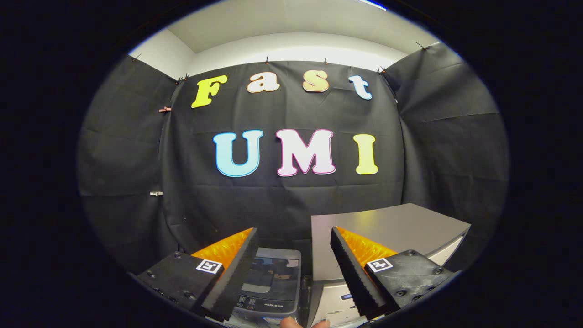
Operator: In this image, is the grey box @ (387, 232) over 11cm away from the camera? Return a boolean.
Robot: True
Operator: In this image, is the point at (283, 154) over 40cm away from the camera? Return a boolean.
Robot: True
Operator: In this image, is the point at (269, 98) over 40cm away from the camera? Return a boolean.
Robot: True
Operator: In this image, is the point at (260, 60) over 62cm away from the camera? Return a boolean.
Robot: True
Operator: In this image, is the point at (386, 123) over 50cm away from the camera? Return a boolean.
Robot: True
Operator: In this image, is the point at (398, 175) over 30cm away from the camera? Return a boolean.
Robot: True
